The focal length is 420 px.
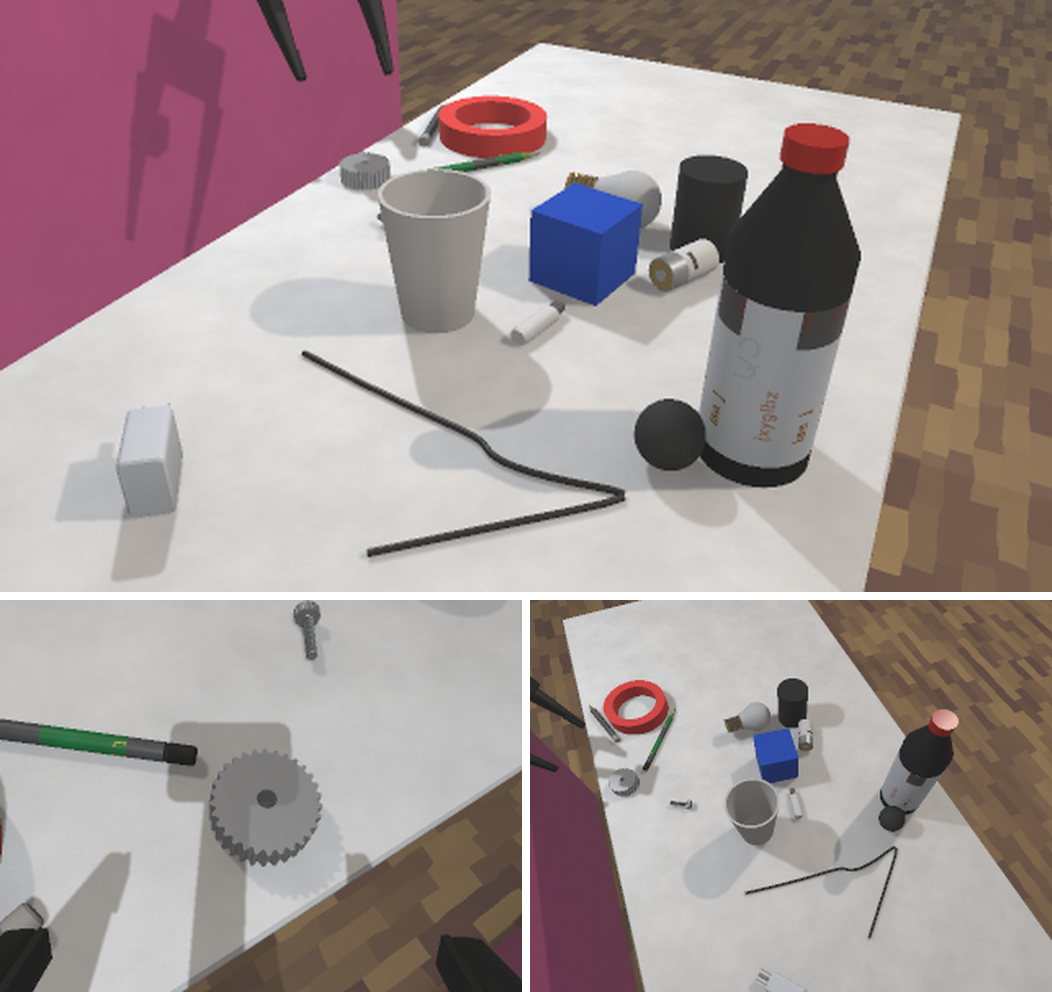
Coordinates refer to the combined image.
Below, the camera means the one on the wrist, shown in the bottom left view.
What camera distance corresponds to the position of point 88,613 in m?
0.214

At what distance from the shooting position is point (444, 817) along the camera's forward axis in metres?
0.193

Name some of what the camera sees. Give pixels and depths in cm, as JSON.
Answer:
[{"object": "pen", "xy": [49, 734], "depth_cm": 17.5}, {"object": "gear", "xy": [259, 822], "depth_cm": 16.2}, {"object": "bolt", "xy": [307, 620], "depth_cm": 21.7}]

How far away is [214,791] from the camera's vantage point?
16.5 cm

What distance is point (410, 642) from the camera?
9.17 inches

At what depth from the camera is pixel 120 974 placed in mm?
153

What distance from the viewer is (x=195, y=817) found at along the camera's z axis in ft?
0.584

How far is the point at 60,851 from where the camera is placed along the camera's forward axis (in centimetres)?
16.6
